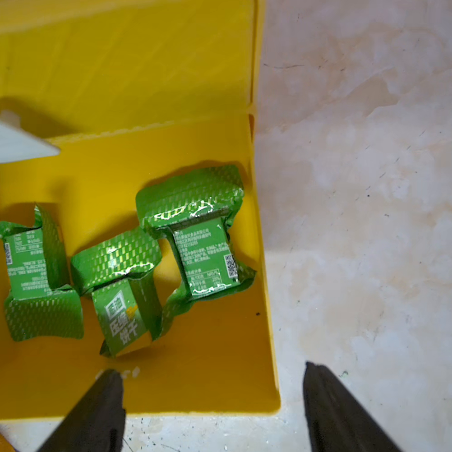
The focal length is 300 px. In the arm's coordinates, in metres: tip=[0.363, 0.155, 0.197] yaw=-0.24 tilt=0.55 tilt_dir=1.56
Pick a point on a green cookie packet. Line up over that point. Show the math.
Green cookie packet: at (112, 269)
Spot straight below the gripper: (243, 286)
Error right in the picture: about -0.080 m
Error up in the picture: about 0.023 m
Picture right, in the arm's axes = (cos(yaw), sin(yaw)) = (cos(-0.24), sin(-0.24)) = (0.971, -0.238)
Picture up, in the arm's axes = (-sin(yaw), cos(yaw)) = (0.238, 0.971)
Move = error right * picture right + error up * picture up = -0.080 * (0.971, -0.238) + 0.023 * (0.238, 0.971) = (-0.072, 0.041) m
New position = tip + move = (0.363, 0.155) + (-0.072, 0.041) = (0.291, 0.196) m
Distance to move = sqrt((-0.072)^2 + 0.041^2) = 0.083 m
Lined up before the move (within 0.02 m)? 0.083 >= 0.02, so no
